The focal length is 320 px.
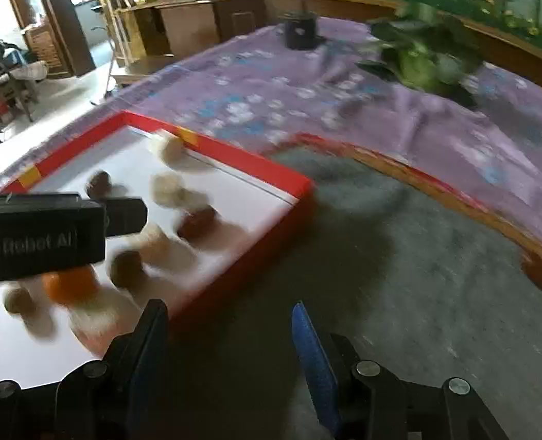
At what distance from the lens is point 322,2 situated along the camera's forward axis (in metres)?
1.120

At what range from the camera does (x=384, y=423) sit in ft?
0.189

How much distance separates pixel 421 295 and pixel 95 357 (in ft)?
0.644

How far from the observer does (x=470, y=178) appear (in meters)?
0.245

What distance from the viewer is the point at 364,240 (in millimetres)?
206

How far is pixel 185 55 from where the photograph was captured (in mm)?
1483

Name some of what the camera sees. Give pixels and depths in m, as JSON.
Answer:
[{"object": "grey mat", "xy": [401, 299], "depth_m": 0.177}, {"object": "green plant", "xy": [422, 62], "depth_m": 0.325}, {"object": "black cup", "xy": [299, 30], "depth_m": 0.465}]

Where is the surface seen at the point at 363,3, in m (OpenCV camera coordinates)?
(0.407, -0.866, 1.031)

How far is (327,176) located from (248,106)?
160 millimetres

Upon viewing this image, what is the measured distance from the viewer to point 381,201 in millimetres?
225

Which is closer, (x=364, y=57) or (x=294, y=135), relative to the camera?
(x=294, y=135)

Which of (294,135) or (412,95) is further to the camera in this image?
(412,95)

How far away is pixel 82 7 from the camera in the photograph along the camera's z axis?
116.20 inches

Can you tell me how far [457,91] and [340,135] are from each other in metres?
0.212

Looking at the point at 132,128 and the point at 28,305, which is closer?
the point at 28,305

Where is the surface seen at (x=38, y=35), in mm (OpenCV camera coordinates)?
(-2823, -2420, 2707)

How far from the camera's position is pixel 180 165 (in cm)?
27.2

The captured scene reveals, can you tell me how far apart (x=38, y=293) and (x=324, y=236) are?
20.6cm
